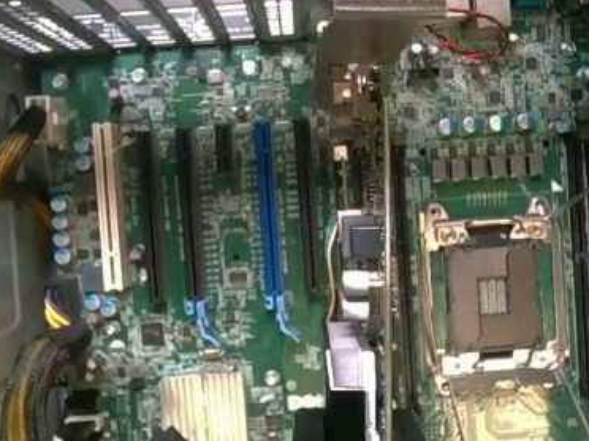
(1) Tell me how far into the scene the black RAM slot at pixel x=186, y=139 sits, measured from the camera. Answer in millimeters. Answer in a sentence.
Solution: The black RAM slot at pixel x=186, y=139 sits about 326 mm away.
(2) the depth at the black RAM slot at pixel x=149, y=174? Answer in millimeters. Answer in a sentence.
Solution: It's about 325 mm away.
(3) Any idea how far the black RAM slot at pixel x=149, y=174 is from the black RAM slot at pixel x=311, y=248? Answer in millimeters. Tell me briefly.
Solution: Somewhere around 93 mm.
